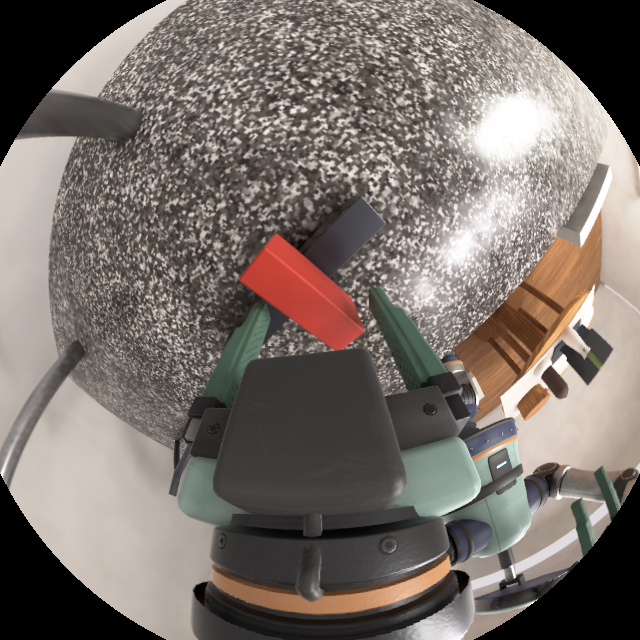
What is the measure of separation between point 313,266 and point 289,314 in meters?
0.055

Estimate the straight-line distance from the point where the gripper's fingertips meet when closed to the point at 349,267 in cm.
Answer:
8.2

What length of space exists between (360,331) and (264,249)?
91 millimetres

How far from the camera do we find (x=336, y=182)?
0.588 ft

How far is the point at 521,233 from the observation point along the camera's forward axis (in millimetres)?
204

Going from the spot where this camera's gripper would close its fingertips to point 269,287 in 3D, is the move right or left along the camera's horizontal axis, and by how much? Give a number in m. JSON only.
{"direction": "left", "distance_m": 0.032}

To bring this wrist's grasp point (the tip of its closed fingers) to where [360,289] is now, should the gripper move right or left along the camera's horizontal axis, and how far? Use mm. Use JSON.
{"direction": "right", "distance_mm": 49}

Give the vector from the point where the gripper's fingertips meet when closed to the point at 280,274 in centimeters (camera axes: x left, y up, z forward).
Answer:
(2.4, 1.6, -3.5)

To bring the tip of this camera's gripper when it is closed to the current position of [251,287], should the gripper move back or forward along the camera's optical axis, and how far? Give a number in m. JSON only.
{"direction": "back", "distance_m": 0.032}

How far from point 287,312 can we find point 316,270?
0.169 ft

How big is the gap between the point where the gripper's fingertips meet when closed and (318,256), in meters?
0.048

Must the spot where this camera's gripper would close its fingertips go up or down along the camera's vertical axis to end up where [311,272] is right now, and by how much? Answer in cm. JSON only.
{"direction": "up", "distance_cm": 2.4}

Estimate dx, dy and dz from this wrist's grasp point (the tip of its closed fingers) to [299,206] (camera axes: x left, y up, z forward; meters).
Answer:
(0.019, 0.099, 0.022)

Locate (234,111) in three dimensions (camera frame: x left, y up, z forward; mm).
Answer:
(84, 206, 126)

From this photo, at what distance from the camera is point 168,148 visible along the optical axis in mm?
134

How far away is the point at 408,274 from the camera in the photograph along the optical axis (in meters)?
0.236

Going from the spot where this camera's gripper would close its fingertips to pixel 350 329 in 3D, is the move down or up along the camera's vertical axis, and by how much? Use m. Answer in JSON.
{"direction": "down", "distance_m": 0.020}

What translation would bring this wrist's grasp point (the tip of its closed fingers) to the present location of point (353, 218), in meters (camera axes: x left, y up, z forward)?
(-0.031, 0.075, 0.001)

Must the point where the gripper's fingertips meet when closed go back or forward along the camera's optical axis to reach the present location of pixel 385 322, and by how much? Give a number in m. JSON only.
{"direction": "back", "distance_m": 0.044}

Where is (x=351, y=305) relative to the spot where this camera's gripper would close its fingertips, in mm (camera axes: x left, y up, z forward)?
(-29, 0, 16)
